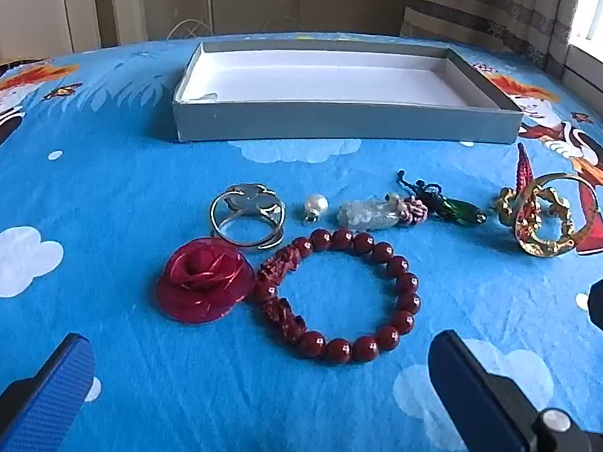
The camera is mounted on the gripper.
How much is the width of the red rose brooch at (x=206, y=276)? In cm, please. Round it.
Around 5 cm
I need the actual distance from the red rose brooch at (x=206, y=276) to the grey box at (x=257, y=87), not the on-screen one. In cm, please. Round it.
Around 25 cm
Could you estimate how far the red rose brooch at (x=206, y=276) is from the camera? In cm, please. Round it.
Around 18 cm
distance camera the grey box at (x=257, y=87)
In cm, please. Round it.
Around 38 cm
